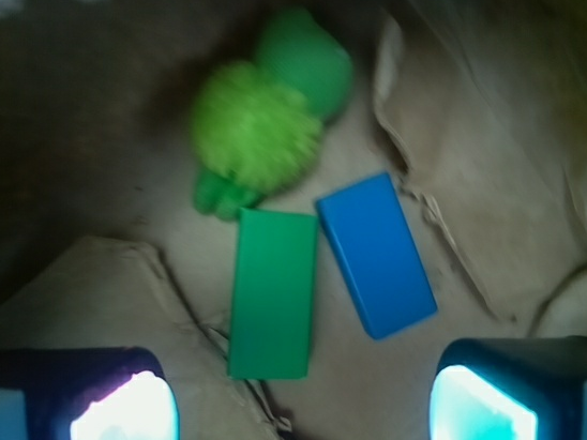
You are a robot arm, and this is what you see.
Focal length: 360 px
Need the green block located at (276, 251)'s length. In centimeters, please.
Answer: Approximately 6.0 centimeters.
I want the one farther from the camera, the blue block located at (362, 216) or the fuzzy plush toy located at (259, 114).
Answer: The blue block.
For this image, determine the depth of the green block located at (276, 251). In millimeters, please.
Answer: Approximately 129 millimeters.
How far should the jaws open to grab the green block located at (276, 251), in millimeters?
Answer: Approximately 28 millimeters.
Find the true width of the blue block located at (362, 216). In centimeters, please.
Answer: Approximately 3.0 centimeters.
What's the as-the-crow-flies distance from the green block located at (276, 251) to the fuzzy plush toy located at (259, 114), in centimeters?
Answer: Approximately 4.7 centimeters.
